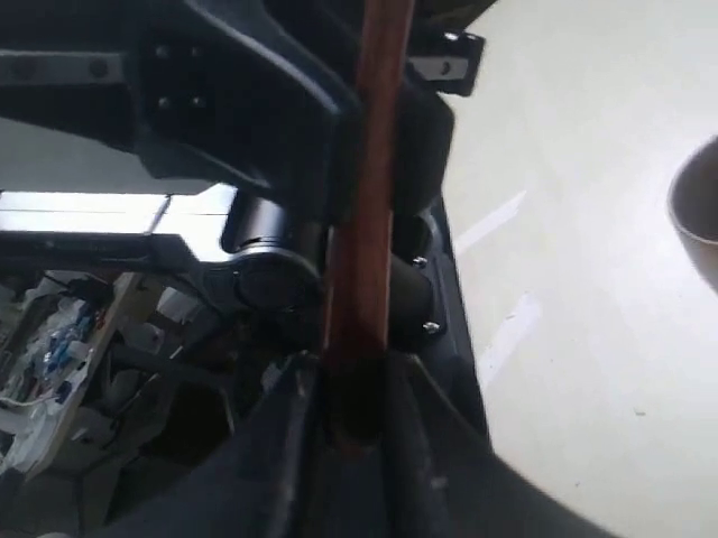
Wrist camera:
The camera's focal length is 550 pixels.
The z-distance from the camera to the surface at [18, 450] is 1.624 m.
From the lens, the surface at [101, 295] is about 2.162 m away.
Comparing how far the surface at [594, 142] and the surface at [311, 275] are from the camera, the nearer is the surface at [311, 275].
The distance from the camera to the surface at [318, 94] comes out to 0.097 m.
The surface at [702, 467] sits 0.244 m from the camera.
Seen from the camera, the surface at [169, 478] lies at a depth of 2.358 m.
